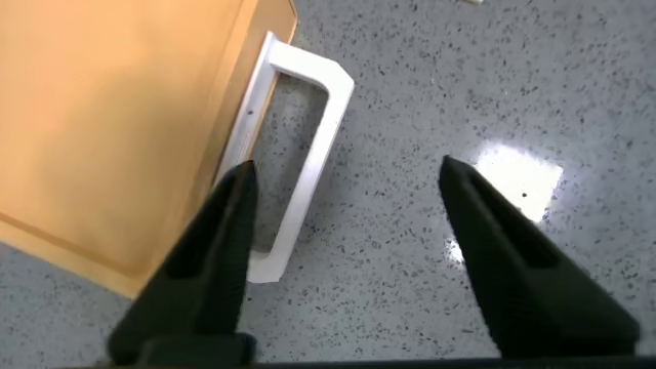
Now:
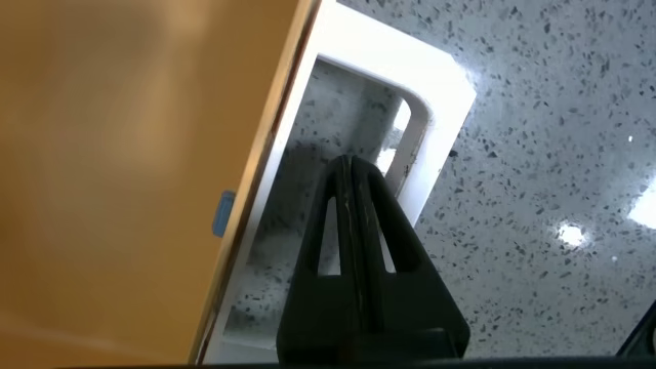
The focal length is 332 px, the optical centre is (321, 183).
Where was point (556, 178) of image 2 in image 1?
[606, 217]
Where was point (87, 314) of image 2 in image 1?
[285, 283]
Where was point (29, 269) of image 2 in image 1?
[261, 249]
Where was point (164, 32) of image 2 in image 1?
[358, 123]
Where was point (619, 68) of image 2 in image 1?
[641, 144]
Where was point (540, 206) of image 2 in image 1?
[597, 237]
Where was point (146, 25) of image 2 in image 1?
[349, 119]
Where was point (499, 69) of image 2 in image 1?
[552, 143]
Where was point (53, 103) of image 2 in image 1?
[296, 156]
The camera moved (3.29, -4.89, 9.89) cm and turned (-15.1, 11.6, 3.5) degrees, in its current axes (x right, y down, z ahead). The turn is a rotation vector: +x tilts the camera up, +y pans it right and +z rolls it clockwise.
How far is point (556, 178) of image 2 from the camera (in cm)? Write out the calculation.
Match in image 1: (606, 217)
Lens distortion: small
With the camera's turn undone = (606, 217) rotated by (15.1, -11.6, -3.5) degrees = (507, 116)
Parallax in y = 116 − 178 = -62 px
Pixels from centre = 116 − 183 = -67 px
Depth = (focal length × move down − pixels from centre × move ahead) / parallax = (332 × (-4.89) − (-67) × 9.89) / (-62) = (-1623.48 − (-662.63)) / (-62) = -960.85 / (-62) = 15.5 cm
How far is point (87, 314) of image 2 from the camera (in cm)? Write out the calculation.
Match in image 1: (285, 283)
Lens distortion: small
With the camera's turn undone = (285, 283) rotated by (15.1, -11.6, -3.5) degrees = (221, 199)
Parallax in x = 221 − 87 = 134 px
Pixels from centre = 221 − 321 = -100 px
Depth = (focal length × move right − pixels from centre × move ahead) / parallax = (332 × 3.29 − (-100) × 9.89) / 134 = (1092.28 − (-989)) / 134 = 2081.28 / 134 = 15.5 cm
